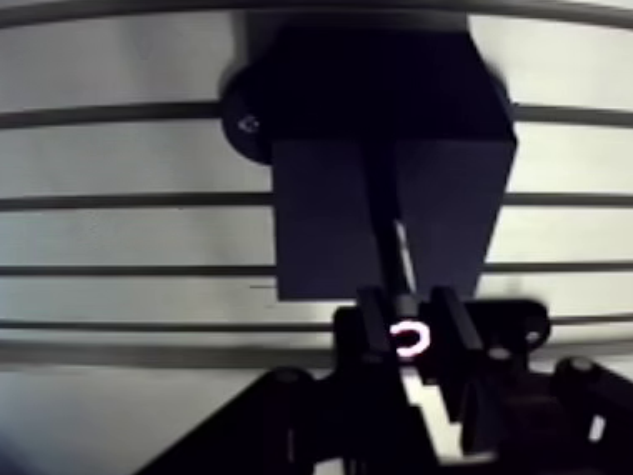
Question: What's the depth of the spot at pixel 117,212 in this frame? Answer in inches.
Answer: 11.6

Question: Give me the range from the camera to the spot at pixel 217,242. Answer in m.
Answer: 0.312

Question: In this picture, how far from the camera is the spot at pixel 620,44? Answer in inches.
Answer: 9.2

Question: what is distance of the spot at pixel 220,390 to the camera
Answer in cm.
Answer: 39.3

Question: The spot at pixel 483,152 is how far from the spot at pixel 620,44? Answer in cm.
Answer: 10.4

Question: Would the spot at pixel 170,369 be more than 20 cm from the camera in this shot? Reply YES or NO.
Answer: YES

